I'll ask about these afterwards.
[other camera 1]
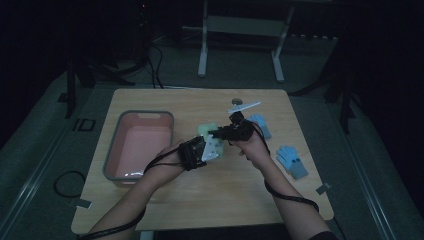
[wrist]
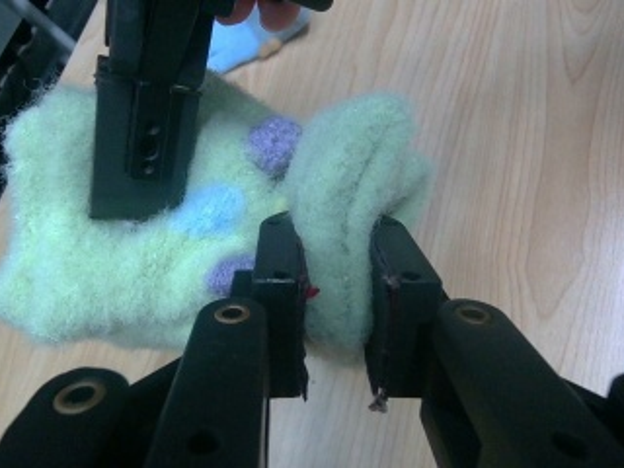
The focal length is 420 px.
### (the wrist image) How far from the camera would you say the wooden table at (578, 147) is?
8.6in

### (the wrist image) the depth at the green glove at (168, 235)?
3.9in

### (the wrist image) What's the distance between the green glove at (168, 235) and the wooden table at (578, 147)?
8.3in

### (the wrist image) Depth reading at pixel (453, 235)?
8.9in

